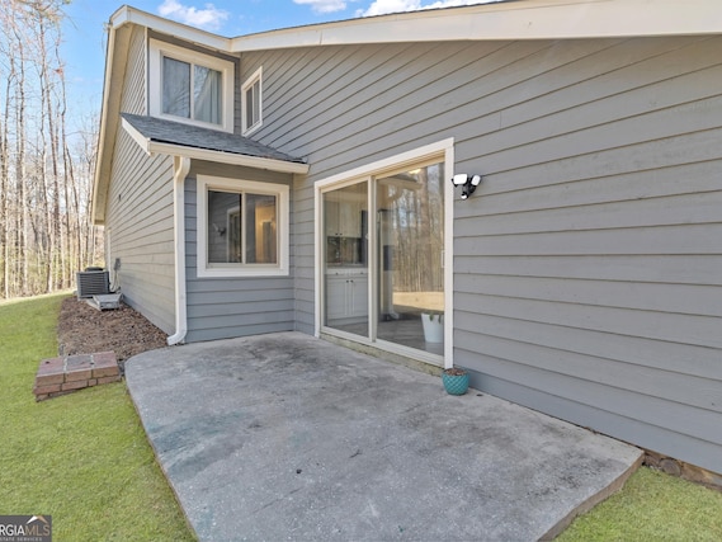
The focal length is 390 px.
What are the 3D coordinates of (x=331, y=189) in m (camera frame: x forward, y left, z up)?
(5.14, 0.37, 1.07)

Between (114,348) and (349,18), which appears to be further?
(114,348)

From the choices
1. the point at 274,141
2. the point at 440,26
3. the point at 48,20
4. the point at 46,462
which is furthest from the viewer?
the point at 48,20

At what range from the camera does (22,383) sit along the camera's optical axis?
393 cm

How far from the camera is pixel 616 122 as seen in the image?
2.37 meters

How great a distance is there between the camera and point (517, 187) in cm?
293

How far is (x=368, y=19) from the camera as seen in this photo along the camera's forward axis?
12.5ft

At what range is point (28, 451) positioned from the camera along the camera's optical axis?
2583mm

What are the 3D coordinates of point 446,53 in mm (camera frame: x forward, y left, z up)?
(3507, -778, 1973)

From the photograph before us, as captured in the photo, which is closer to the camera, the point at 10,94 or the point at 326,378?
the point at 326,378

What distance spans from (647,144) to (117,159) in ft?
34.3

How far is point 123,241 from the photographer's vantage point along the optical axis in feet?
30.9

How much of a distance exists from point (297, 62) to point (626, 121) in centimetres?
476

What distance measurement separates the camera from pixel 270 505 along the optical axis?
1.81m

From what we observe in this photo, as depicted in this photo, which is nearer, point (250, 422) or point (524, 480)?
point (524, 480)

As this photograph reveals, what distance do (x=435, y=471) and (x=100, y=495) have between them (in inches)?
68.8

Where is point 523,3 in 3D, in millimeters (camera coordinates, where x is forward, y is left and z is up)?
(2554, -1088, 1788)

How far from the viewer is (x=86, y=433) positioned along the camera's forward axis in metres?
2.81

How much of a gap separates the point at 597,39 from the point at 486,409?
2.62m

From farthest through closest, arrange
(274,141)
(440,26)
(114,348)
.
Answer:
(274,141) → (114,348) → (440,26)

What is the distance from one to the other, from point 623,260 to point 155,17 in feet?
22.7

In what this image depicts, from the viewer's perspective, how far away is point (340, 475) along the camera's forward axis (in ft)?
6.69

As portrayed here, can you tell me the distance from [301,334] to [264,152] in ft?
8.67
